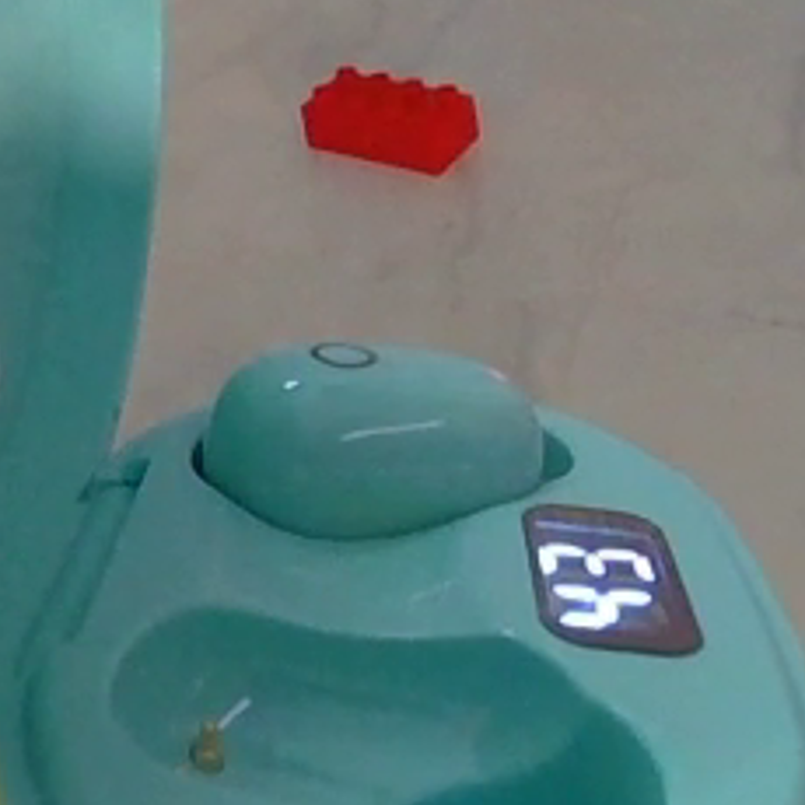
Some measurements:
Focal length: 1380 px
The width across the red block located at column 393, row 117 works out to 3.6 centimeters.
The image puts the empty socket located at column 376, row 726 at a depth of 6.6 centimeters.
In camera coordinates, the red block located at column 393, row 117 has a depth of 53.4 centimeters.
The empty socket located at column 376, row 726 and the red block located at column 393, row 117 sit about 47.3 centimeters from each other.
